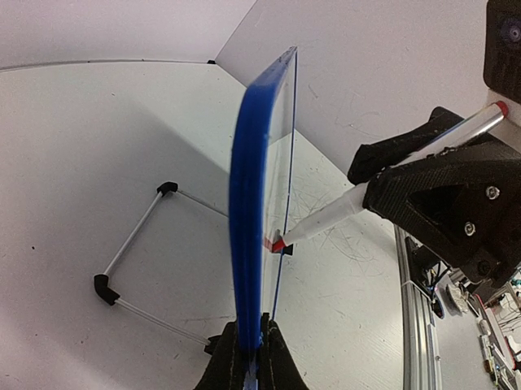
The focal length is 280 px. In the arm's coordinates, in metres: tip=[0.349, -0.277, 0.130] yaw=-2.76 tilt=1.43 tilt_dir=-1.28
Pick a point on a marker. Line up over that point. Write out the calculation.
Marker: pixel (487, 118)
Where the gripper would land: (156, 385)
Gap right in the image ≈ 0.054 m
Gap up in the image ≈ 0.051 m
Image right, in the arm's axes = (cos(yaw), sin(yaw)) = (cos(-2.76), sin(-2.76)) = (-0.928, -0.372)
Image up, in the arm's axes = (-sin(yaw), cos(yaw)) = (0.372, -0.928)
Move = gap right * image right + gap up * image up = 0.054 * (-0.928, -0.372) + 0.051 * (0.372, -0.928) = (-0.031, -0.067) m
Goal = tip + move = (0.349, -0.277) + (-0.031, -0.067) = (0.318, -0.344) m
Length of the move = sqrt((-0.031)^2 + (-0.067)^2) = 0.074 m
Lined up already (within 0.02 m)? 0.074 >= 0.02, so no
